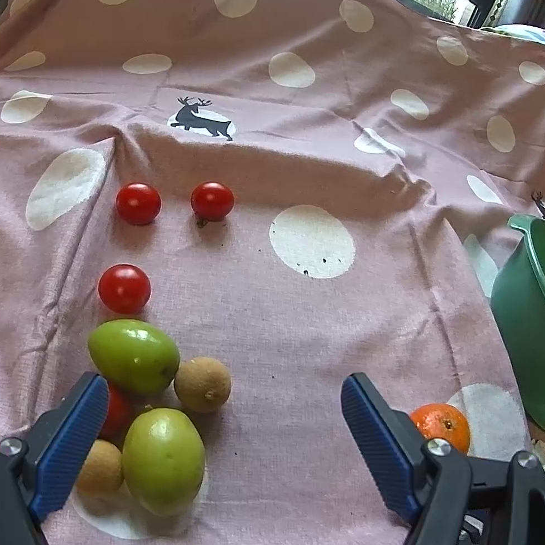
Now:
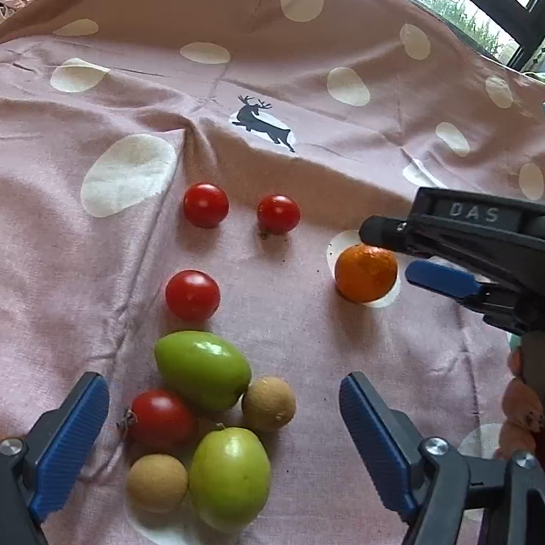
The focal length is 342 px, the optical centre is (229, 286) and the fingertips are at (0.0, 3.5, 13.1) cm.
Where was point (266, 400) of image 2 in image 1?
[194, 379]
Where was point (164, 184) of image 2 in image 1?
[93, 190]
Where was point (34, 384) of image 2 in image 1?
out of view
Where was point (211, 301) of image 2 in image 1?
[141, 291]
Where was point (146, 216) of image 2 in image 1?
[74, 221]
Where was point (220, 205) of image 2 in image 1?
[151, 201]
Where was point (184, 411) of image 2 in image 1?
[117, 397]
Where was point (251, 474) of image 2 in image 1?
[175, 453]
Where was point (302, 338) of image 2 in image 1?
[244, 317]
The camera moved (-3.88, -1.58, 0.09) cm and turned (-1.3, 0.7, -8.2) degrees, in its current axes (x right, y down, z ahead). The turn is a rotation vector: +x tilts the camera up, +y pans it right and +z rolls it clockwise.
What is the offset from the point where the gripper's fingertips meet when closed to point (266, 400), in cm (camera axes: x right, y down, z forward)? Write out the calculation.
Match in image 1: (194, 379)
Lens distortion: small
Without the rotation = (194, 379) rotated by (1.3, -0.7, 8.2) degrees = (178, 365)
Disparity in x = 178 - 266 = -88 px
Pixels from centre = 178 - 229 = -51 px
Depth = (focal length * move right - pixels from centre * move ahead) / disparity = (342 * (-3.88) - (-51) * 0.09) / (-88) = (-1326.96 - (-4.59)) / (-88) = -1322.37 / (-88) = 15.0 cm
Right of the camera ~ 1.7 cm
Down from the camera ~ 5.3 cm
From the fingertips = (right, down, depth) - fingertips = (1.7, 5.3, 15.0) - (0.0, 3.5, 13.1) = (1.7, 1.8, 1.9) cm
Between the fingers? no
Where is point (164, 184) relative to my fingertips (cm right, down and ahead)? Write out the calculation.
Match in image 1: (93, 190)
Lens distortion: too large to triangulate
Depth by eye ~ 19.0 cm
Right of the camera ~ -3.8 cm
Down from the camera ~ -6.0 cm
From the fingertips = (right, down, depth) - fingertips = (-3.8, -6.0, 19.0) - (0.0, 3.5, 13.1) = (-3.8, -9.5, 5.9) cm
Between the fingers? no
